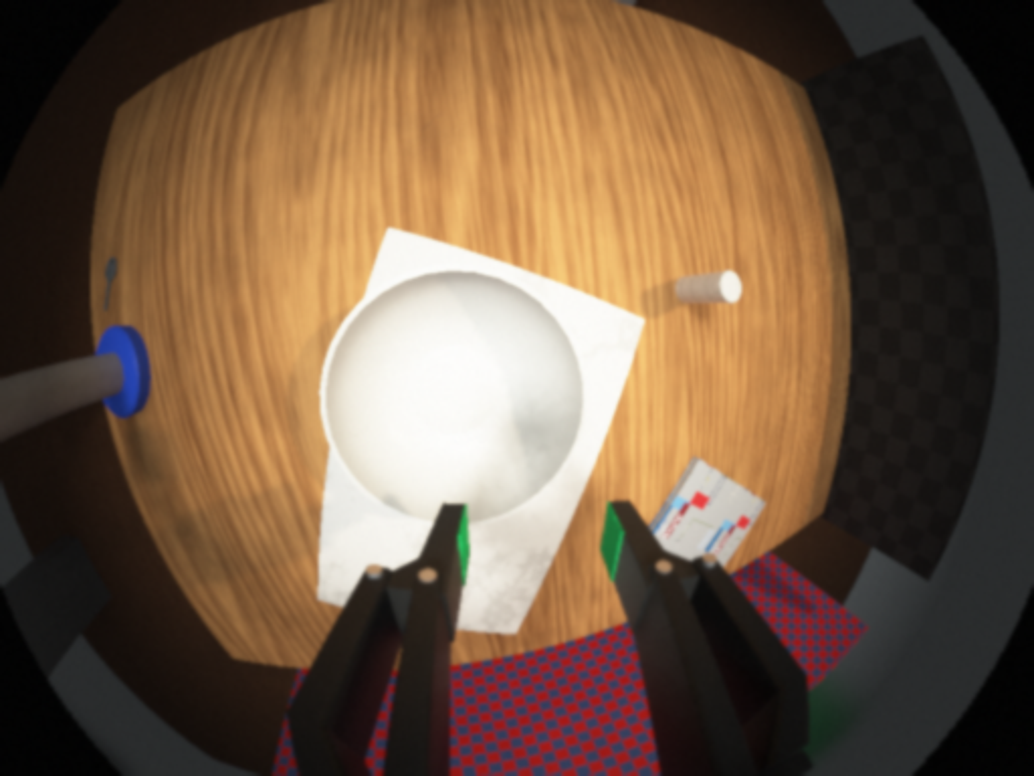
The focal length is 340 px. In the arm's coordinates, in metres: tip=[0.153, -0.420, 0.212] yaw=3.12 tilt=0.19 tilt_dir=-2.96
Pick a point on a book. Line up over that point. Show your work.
Book: pixel (705, 514)
Where the gripper would land: (489, 421)
Error right in the picture ≈ 0.236 m
Error up in the picture ≈ -0.126 m
Picture right, in the arm's axes = (cos(yaw), sin(yaw)) = (cos(3.12), sin(3.12)) = (-1.000, 0.022)
Picture up, in the arm's axes = (-sin(yaw), cos(yaw)) = (-0.022, -1.000)
Move = error right × picture right + error up × picture up = 0.236 × (-1.000, 0.022) + (-0.126) × (-0.022, -1.000) = (-0.233, 0.131) m
Goal = tip + move = (0.153, -0.420) + (-0.233, 0.131) = (-0.080, -0.289) m
Distance to move = √((-0.233)² + 0.131²) = 0.267 m
Lined up already (within 0.02 m)? 0.267 ≥ 0.02, so no
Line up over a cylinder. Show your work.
Cylinder: pixel (709, 287)
Where the gripper would land: (489, 421)
Error right in the picture ≈ 0.166 m
Error up in the picture ≈ 0.108 m
Picture right, in the arm's axes = (cos(yaw), sin(yaw)) = (cos(3.12), sin(3.12)) = (-1.000, 0.022)
Picture up, in the arm's axes = (-sin(yaw), cos(yaw)) = (-0.022, -1.000)
Move = error right × picture right + error up × picture up = 0.166 × (-1.000, 0.022) + 0.108 × (-0.022, -1.000) = (-0.168, -0.104) m
Goal = tip + move = (0.153, -0.420) + (-0.168, -0.104) = (-0.015, -0.524) m
Distance to move = √((-0.168)² + (-0.104)²) = 0.198 m
Lined up already (within 0.02 m)? 0.198 ≥ 0.02, so no
